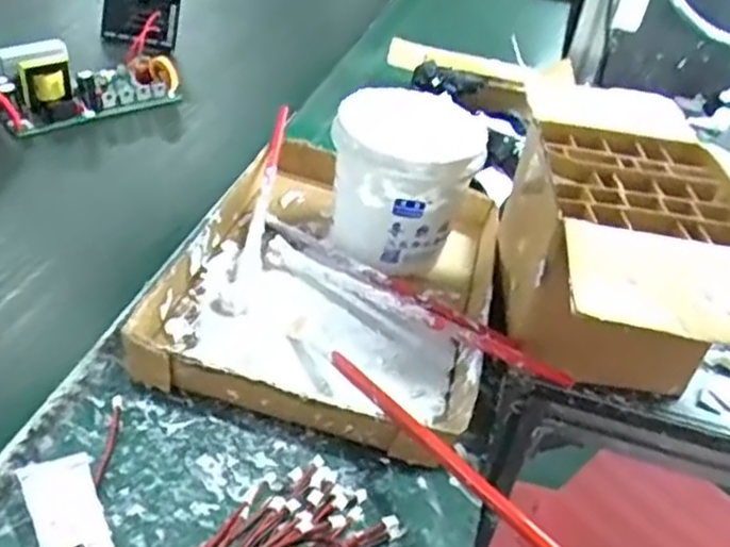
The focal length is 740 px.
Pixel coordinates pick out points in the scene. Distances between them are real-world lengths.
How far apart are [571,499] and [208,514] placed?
0.668 metres

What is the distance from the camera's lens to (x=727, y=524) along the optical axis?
95.8 centimetres

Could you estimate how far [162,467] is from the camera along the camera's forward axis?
45.5 centimetres

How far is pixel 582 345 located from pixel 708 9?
109.2 centimetres

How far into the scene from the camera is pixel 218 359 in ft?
1.749

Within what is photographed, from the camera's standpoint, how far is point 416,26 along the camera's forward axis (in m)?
1.158

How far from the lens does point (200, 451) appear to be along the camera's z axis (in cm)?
46.9

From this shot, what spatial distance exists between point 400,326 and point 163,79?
1.491ft

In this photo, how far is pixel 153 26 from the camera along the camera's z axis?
3.049 feet

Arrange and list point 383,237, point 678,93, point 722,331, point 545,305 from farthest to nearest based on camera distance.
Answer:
point 678,93 → point 383,237 → point 545,305 → point 722,331

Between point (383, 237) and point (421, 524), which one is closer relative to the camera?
point (421, 524)

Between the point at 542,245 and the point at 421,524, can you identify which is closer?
the point at 421,524

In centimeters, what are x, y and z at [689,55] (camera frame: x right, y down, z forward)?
(45.4, -30.5, 103.9)

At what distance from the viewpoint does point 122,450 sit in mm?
459

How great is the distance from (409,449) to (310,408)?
0.226 feet

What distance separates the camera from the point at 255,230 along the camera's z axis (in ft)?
2.075

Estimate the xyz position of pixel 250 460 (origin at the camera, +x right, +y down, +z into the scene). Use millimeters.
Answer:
(-73, 119, 471)

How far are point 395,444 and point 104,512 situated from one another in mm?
178

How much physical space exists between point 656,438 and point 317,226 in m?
0.336

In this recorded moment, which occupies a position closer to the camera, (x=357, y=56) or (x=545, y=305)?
(x=545, y=305)

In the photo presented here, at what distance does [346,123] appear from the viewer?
593 millimetres

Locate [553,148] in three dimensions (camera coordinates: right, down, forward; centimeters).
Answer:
(14.6, -9.7, 57.3)

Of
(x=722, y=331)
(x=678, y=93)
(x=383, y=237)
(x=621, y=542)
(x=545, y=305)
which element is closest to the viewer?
(x=722, y=331)
